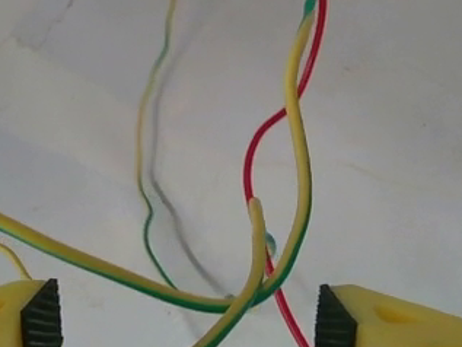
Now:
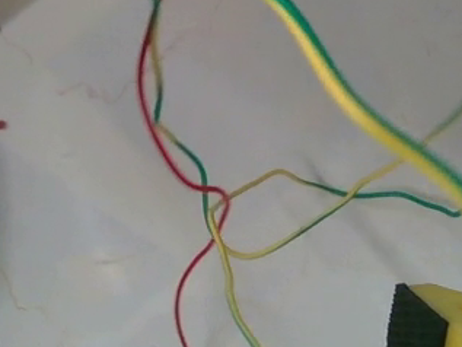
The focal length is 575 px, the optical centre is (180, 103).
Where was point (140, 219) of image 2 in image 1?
[66, 157]
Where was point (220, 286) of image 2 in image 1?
[140, 210]
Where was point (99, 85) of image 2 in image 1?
[28, 31]
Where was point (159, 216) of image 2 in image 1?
[83, 150]
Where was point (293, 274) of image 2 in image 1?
[208, 184]
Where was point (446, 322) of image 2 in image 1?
on the gripper
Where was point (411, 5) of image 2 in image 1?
out of view
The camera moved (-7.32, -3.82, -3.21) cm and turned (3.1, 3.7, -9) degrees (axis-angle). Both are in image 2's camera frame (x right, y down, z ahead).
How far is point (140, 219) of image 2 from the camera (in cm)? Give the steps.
In image 1: (66, 157)
Lens distortion: small
Without the rotation = (66, 157) rotated by (-3.1, -3.7, 9) degrees = (16, 168)
Parallax in x = 16 - 140 = -124 px
Pixels from centre = 16 - 180 = -164 px
Depth = (focal length · move right - pixels from centre · move ahead) / parallax = (575 · (-7.32) - (-164) · (-3.21)) / (-124) = (-4209 - 526.44) / (-124) = -4735.44 / (-124) = 38.2 cm
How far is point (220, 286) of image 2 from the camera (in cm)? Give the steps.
In image 1: (140, 210)
Lens distortion: small
Without the rotation = (140, 210) rotated by (-3.1, -3.7, 9) degrees = (83, 233)
Parallax in x = 83 - 220 = -137 px
Pixels from centre = 83 - 180 = -97 px
Depth = (focal length · move right - pixels from centre · move ahead) / parallax = (575 · (-7.32) - (-97) · (-3.21)) / (-137) = (-4209 - 311.37) / (-137) = -4520.37 / (-137) = 33.0 cm
